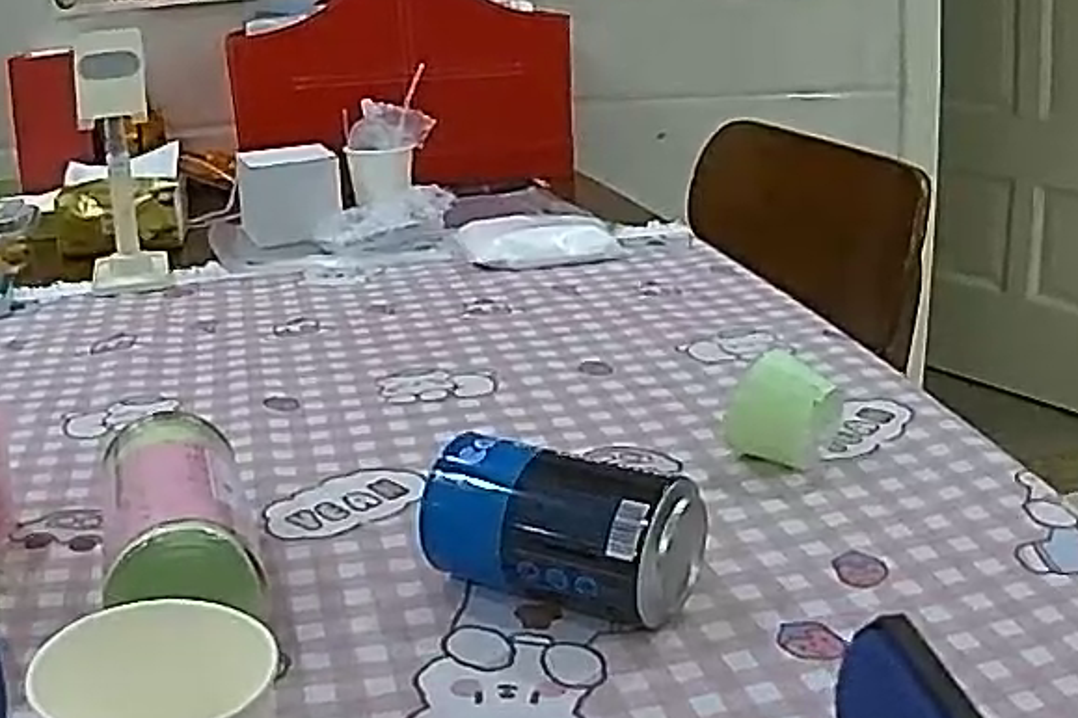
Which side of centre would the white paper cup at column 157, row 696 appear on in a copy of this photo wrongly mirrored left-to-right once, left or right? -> Right
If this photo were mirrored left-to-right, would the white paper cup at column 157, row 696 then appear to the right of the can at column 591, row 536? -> Yes
